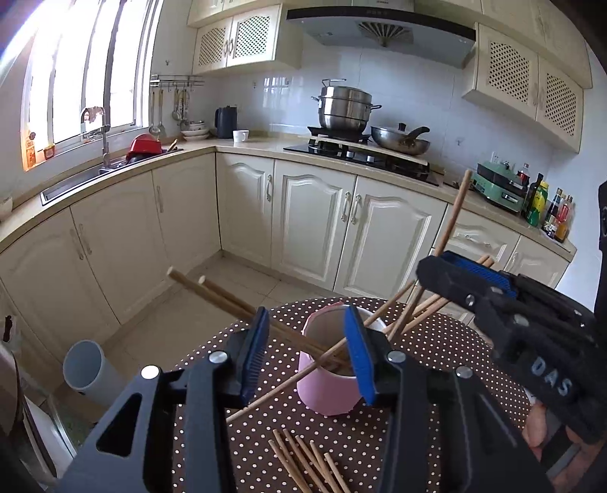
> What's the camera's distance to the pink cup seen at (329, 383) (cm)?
17.2 centimeters.
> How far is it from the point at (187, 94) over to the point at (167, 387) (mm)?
1943 millimeters.
